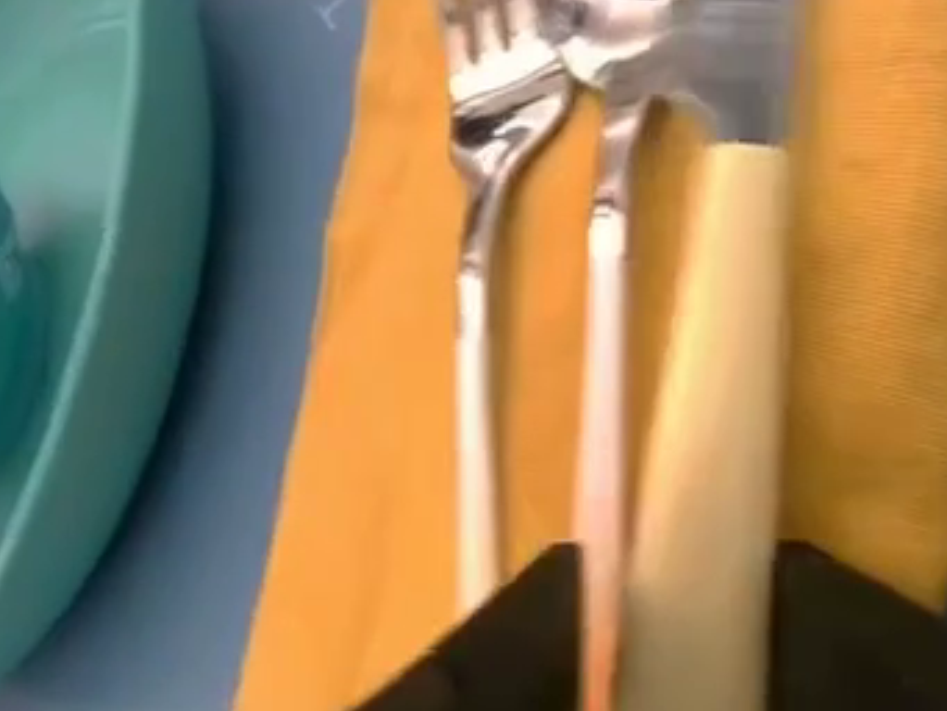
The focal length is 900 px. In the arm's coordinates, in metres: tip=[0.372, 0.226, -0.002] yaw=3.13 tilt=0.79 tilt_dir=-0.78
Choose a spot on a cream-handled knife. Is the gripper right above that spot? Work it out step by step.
Cream-handled knife: pixel (698, 529)
Spot straight below the gripper: (673, 574)
Offset right in the image ≈ 0.012 m
Offset up in the image ≈ 0.005 m
Image right, in the arm's axes = (cos(yaw), sin(yaw)) = (cos(3.13), sin(3.13)) = (-1.000, 0.012)
Image up, in the arm's axes = (-sin(yaw), cos(yaw)) = (-0.012, -1.000)
Move = offset right × image right + offset up × image up = 0.012 × (-1.000, 0.012) + 0.005 × (-0.012, -1.000) = (-0.012, -0.005) m
New position = tip + move = (0.372, 0.226) + (-0.012, -0.005) = (0.360, 0.221) m
Distance to move = √((-0.012)² + (-0.005)²) = 0.013 m
Lined up (within 0.02 m)? 0.013 < 0.02, so yes
